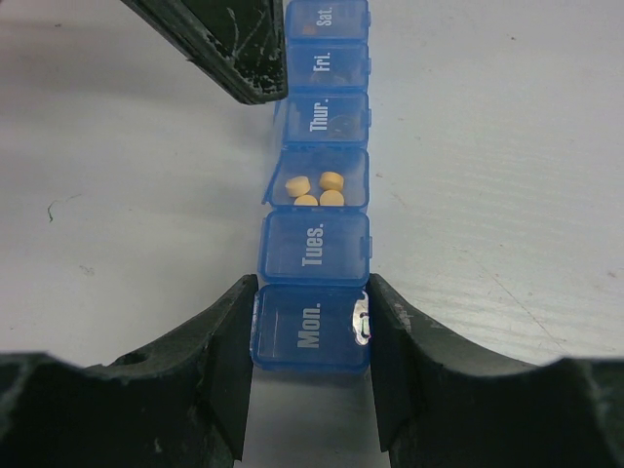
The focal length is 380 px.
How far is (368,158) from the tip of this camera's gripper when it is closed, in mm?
55

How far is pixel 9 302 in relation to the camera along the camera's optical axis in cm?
16.3

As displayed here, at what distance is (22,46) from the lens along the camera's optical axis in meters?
0.223

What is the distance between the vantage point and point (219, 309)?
106 mm

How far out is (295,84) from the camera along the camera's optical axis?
6.50 inches

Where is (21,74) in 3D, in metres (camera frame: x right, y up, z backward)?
(-0.169, 0.090, -0.215)

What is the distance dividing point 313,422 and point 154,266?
3.62 inches

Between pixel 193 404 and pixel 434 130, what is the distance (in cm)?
15.8

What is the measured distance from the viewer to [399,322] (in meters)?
0.095

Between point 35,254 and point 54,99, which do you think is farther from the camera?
point 54,99

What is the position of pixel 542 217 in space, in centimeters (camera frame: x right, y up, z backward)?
(9.5, 0.7, -16.0)

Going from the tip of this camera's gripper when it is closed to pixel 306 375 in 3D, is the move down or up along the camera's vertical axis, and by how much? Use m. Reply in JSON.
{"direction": "down", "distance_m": 0.034}

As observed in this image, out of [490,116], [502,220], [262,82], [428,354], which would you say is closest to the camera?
[428,354]

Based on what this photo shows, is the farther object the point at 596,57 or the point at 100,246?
the point at 596,57

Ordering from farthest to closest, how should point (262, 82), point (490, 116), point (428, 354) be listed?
point (490, 116) > point (262, 82) > point (428, 354)

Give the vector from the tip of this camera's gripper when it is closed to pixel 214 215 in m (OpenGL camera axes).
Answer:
(-0.044, 0.027, -0.022)

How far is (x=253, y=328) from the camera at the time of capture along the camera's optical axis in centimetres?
12.7

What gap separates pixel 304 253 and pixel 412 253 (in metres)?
0.050

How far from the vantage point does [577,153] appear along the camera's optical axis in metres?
0.170

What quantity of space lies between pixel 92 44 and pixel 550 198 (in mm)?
258

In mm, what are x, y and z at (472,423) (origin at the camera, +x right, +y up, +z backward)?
(22, -28, -55)

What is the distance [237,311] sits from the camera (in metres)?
0.106

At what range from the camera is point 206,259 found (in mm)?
164

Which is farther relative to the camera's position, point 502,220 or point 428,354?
point 502,220

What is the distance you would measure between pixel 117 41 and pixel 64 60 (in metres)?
0.032

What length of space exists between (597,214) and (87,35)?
285mm

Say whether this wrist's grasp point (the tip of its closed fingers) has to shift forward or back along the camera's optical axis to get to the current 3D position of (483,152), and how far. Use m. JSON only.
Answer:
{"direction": "forward", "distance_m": 0.025}
